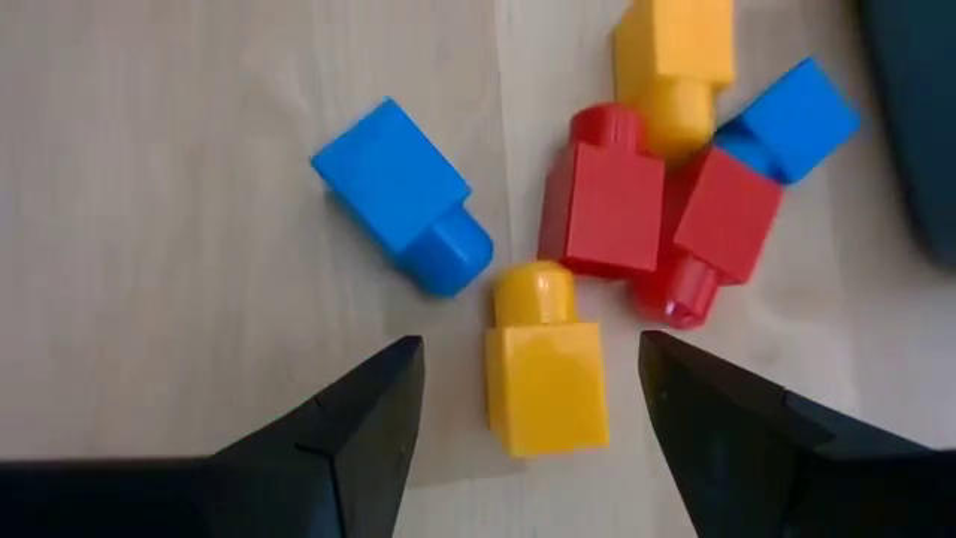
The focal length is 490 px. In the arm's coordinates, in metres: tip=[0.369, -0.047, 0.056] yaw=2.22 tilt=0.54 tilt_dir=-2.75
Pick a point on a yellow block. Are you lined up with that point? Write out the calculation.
Yellow block: pixel (545, 366)
Where the gripper would land: (500, 354)
Gap right in the picture ≈ 0.013 m
Gap up in the picture ≈ -0.004 m
Picture right, in the arm's axes = (cos(yaw), sin(yaw)) = (cos(2.22), sin(2.22)) = (-0.605, 0.797)
Picture up, in the arm's axes = (-sin(yaw), cos(yaw)) = (-0.797, -0.605)
Move = gap right · picture right + gap up · picture up = 0.013 · (-0.605, 0.797) + (-0.004) · (-0.797, -0.605) = (-0.005, 0.013) m
Goal = tip + move = (0.369, -0.047) + (-0.005, 0.013) = (0.364, -0.034) m
Distance to move = √((-0.005)² + 0.013²) = 0.014 m
Lined up (within 0.02 m)? 0.014 < 0.02, so yes
